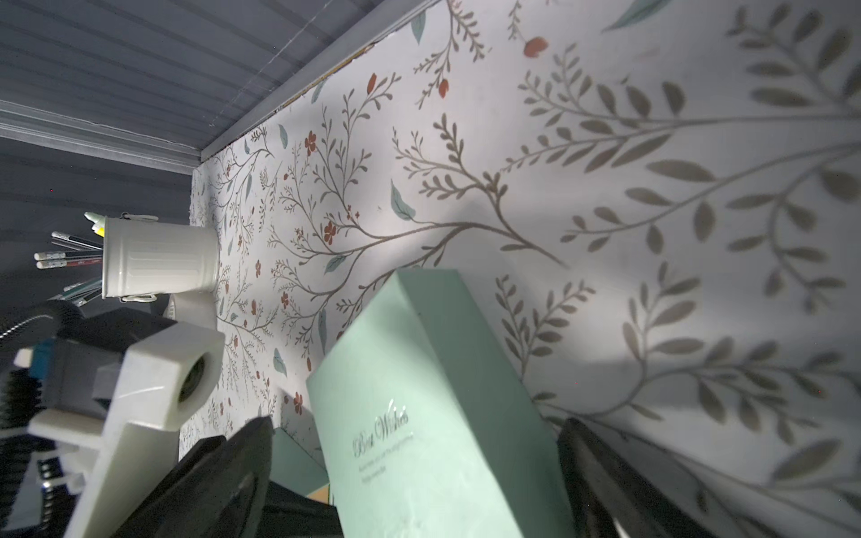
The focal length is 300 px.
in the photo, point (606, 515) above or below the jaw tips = below
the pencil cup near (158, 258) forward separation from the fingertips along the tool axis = 27.4 centimetres
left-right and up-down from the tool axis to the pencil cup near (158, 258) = left: 32.5 centimetres, then down: 7.4 centimetres
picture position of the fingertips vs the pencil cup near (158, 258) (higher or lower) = lower
